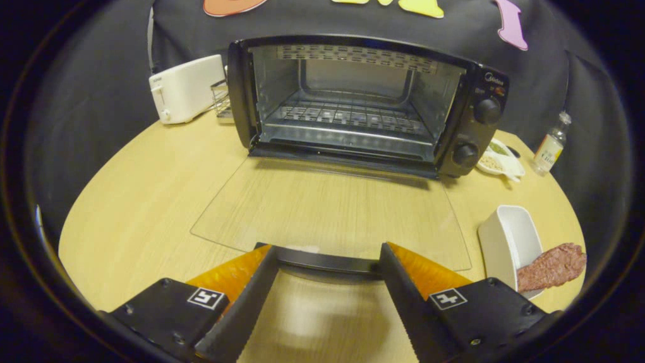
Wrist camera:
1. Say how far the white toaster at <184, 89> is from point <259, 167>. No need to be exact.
32 centimeters
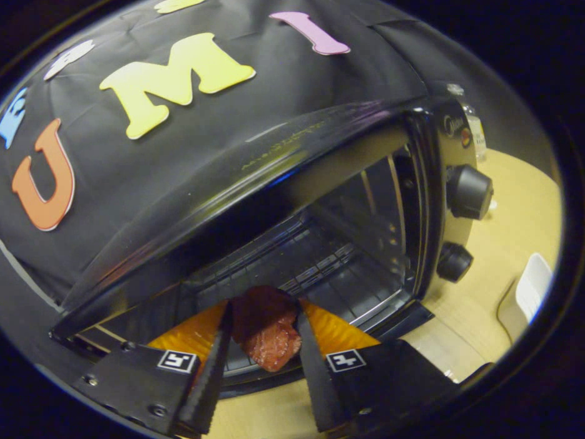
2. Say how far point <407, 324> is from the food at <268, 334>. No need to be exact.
13 centimeters
